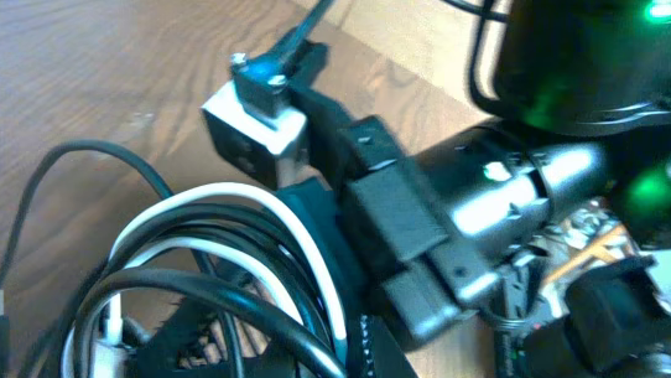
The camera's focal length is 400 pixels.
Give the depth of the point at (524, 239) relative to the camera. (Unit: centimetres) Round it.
14 centimetres.
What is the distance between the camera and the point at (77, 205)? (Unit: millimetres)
322 millimetres.
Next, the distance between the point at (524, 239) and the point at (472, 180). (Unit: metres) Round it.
0.03 metres.
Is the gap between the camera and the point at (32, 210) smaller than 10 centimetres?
No.
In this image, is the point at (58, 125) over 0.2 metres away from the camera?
Yes.
